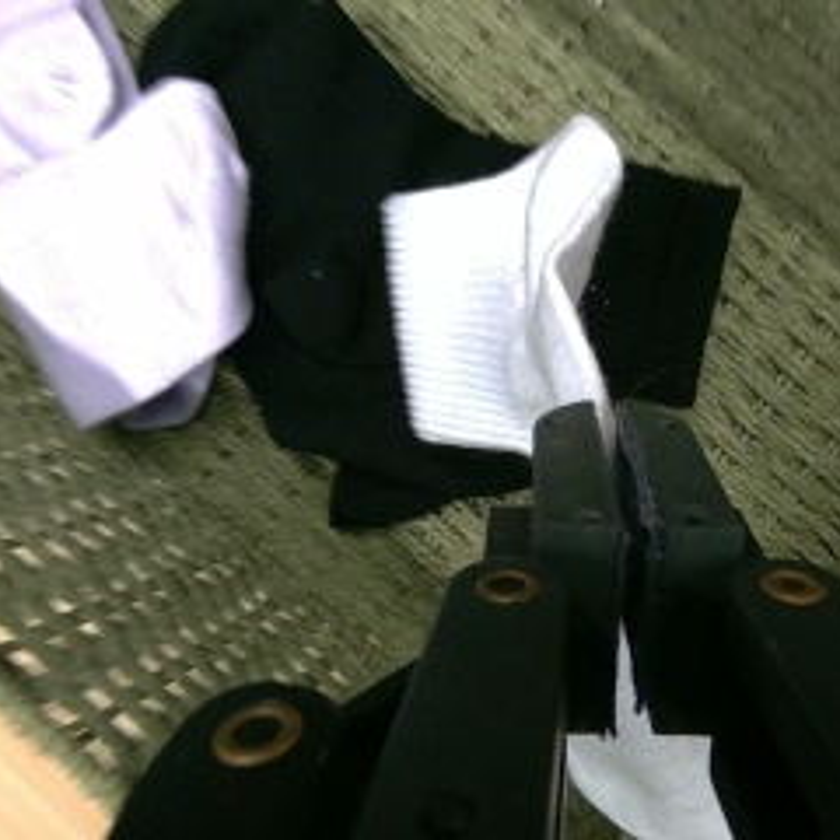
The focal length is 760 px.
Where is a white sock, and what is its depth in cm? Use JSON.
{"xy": [495, 236], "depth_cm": 21.2}
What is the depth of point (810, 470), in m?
0.25
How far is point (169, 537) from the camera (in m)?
0.24
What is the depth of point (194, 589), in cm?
22.8
